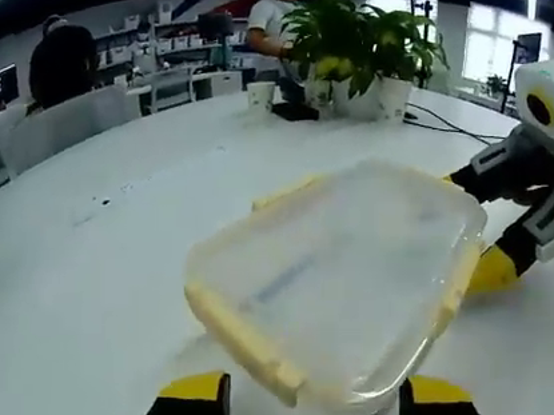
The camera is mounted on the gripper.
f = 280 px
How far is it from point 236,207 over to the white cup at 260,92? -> 1.5 feet
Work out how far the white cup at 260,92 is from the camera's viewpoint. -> 2.2 feet
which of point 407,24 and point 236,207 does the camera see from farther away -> point 407,24
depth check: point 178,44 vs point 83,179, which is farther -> point 178,44
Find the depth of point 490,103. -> 8.5 feet
